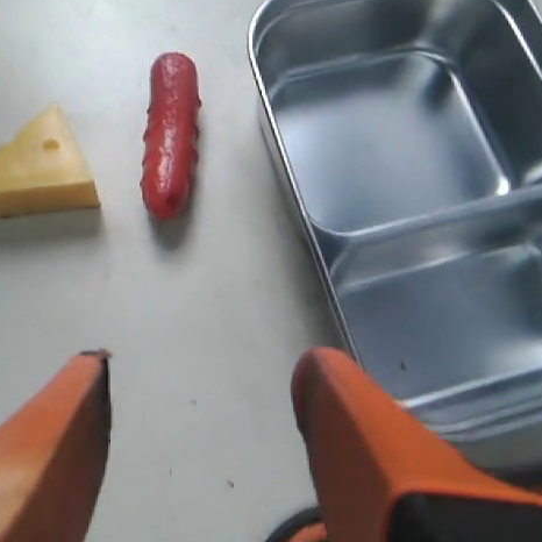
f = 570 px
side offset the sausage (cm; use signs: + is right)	-2.0
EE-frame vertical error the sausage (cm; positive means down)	-1.8
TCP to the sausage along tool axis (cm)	20.2
